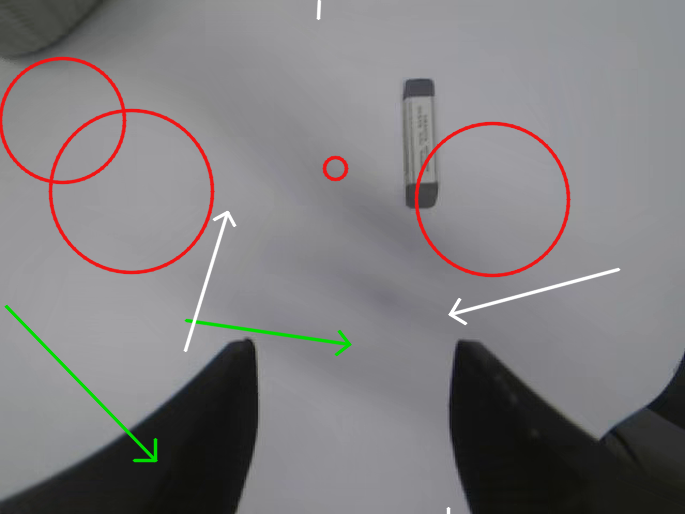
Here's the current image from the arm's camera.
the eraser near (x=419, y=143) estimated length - 0.07 m
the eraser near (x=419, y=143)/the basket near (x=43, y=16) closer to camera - the basket
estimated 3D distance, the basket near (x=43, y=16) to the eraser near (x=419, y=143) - 0.18 m
